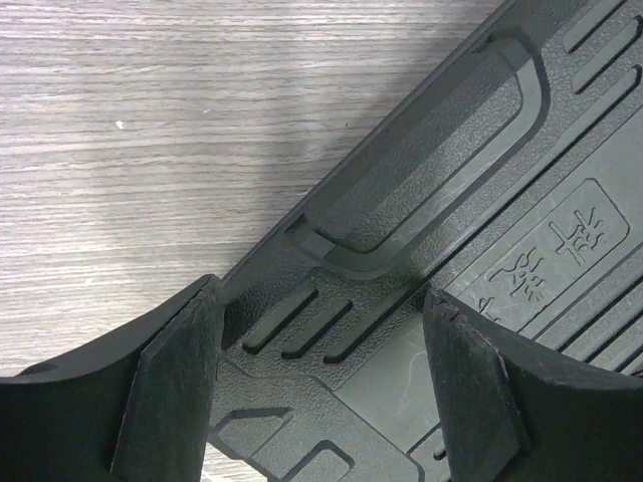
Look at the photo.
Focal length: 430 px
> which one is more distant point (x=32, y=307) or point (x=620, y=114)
point (x=32, y=307)
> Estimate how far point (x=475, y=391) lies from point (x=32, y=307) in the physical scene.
around 19.8 centimeters
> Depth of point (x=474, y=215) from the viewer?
around 13.6 centimeters
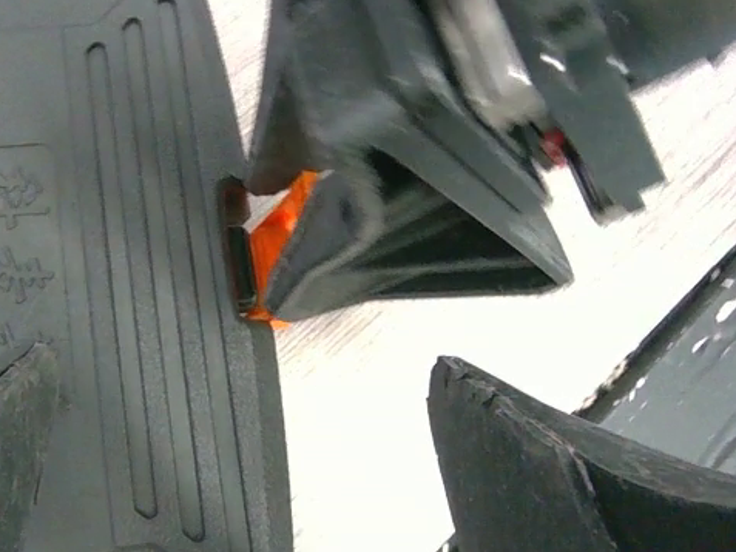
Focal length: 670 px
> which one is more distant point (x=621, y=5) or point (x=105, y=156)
point (x=105, y=156)
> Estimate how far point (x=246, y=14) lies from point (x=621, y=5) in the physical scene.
around 21.7 centimeters
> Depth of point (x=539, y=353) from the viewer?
around 29.1 centimeters
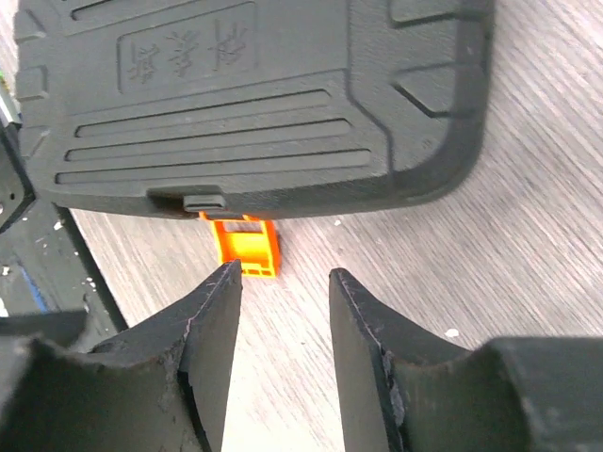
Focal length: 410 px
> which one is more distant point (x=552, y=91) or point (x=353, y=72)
point (x=552, y=91)
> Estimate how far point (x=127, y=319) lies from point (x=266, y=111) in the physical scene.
around 20.2 centimeters
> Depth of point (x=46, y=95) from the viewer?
around 21.9 centimeters
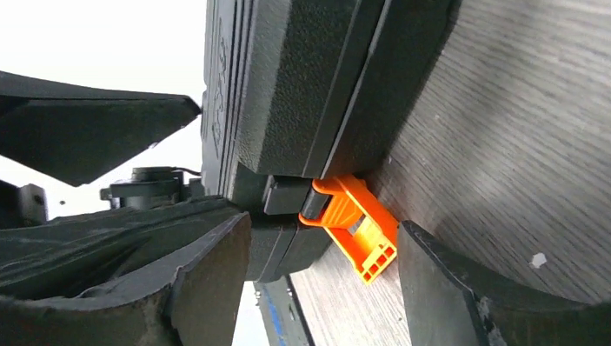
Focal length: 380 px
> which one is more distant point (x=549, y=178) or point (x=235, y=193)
point (x=235, y=193)
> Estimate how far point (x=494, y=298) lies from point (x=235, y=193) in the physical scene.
around 12.6 centimeters
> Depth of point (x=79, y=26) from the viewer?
around 60.0 centimeters
